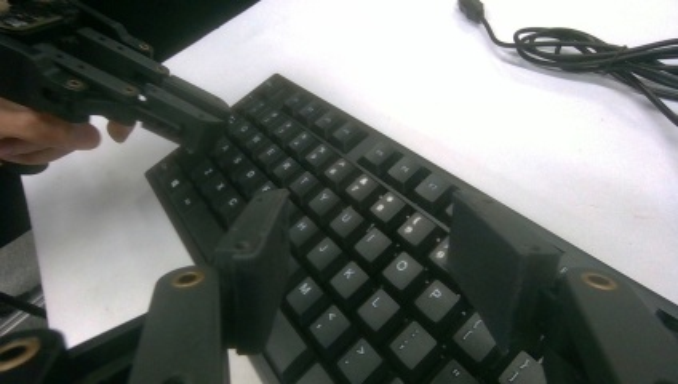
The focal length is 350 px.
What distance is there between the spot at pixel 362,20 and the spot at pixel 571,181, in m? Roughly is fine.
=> 0.24 metres
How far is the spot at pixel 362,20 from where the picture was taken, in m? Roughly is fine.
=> 0.33 metres
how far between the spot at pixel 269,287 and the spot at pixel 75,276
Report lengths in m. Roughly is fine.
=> 0.22 metres
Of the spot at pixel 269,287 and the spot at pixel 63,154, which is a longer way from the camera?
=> the spot at pixel 63,154
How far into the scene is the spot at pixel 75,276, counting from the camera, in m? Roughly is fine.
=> 0.23 metres
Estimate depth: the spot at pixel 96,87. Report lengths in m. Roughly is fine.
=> 0.17 metres
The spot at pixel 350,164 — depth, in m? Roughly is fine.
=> 0.19 metres
